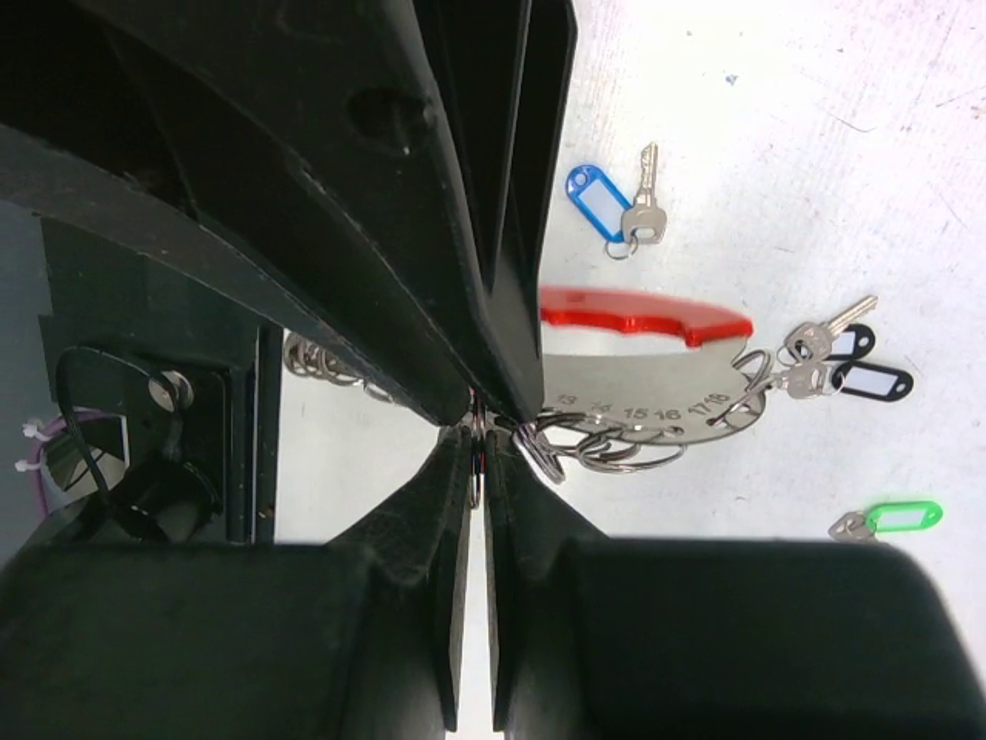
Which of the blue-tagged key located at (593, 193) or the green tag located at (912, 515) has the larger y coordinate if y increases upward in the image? The blue-tagged key
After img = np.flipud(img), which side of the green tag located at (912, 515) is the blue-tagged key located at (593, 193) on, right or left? Left
